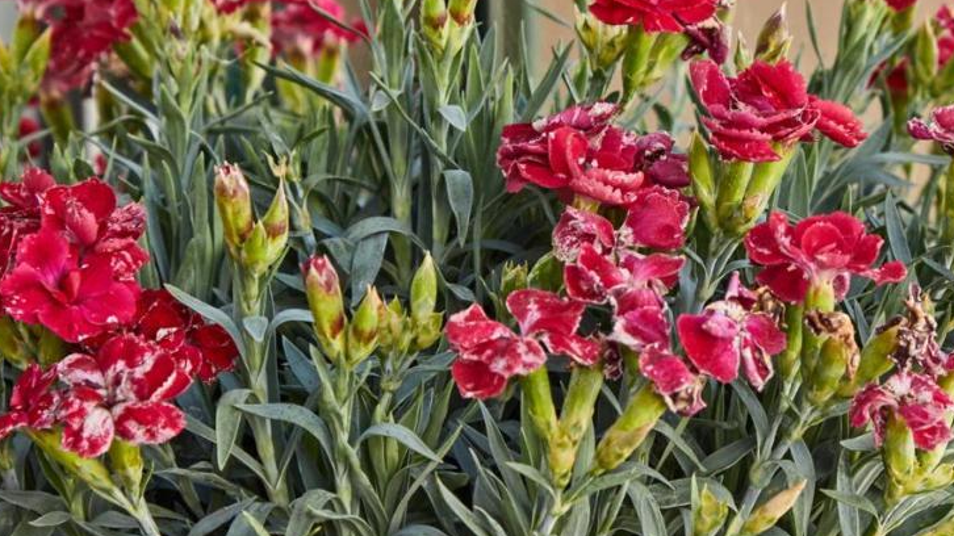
Query: Work out how far the surface at (623,247) is from the flower bud at (326,306). (in centimeters) Return JSON.
Result: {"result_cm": 7}
Query: Work out how far the surface at (549,163) is from the surface at (747,359). (in centimeters) Return JSON.
Result: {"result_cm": 7}
Query: Looking at this photo, what's the depth of the surface at (549,163)? (in centimeters) Return JSON.
Result: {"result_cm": 70}
Query: What's the z-distance of the flower bud at (326,306) from the camera? (in centimeters) Return JSON.
Result: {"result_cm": 69}
Query: Can you tell how far the surface at (623,247) is from the camera? (in centimeters) Return JSON.
Result: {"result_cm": 69}
